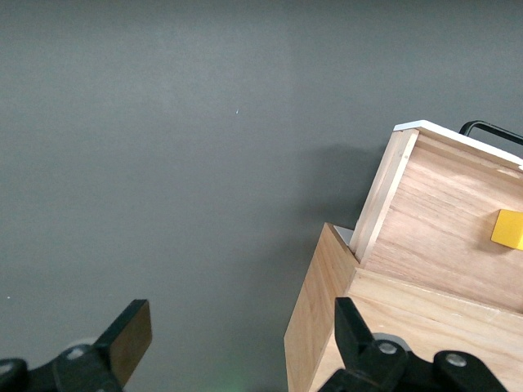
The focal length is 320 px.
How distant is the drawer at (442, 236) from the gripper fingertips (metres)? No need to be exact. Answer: 0.40 metres.
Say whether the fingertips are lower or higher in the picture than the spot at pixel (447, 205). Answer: Lower.
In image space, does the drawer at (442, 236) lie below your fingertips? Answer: No.
